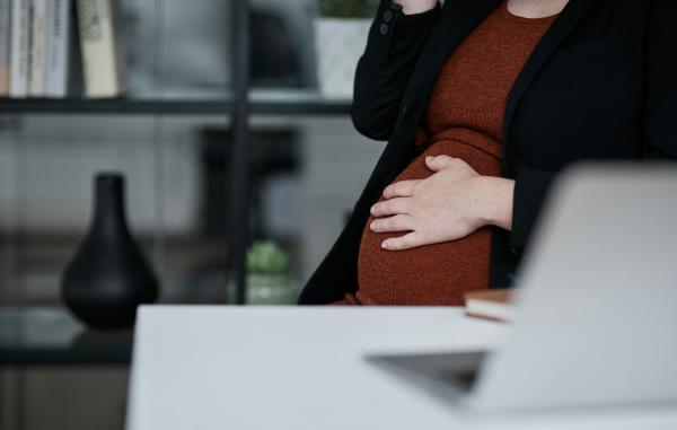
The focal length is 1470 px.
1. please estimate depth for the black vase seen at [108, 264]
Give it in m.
It's roughly 2.667 m from the lens.
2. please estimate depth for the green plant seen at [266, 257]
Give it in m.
It's roughly 2.738 m from the lens.
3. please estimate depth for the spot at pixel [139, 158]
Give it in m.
It's roughly 2.901 m from the lens.
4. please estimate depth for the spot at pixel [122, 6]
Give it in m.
It's roughly 2.855 m from the lens.
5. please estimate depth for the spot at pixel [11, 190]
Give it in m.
It's roughly 2.880 m from the lens.
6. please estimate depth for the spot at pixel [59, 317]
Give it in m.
It's roughly 2.848 m from the lens.
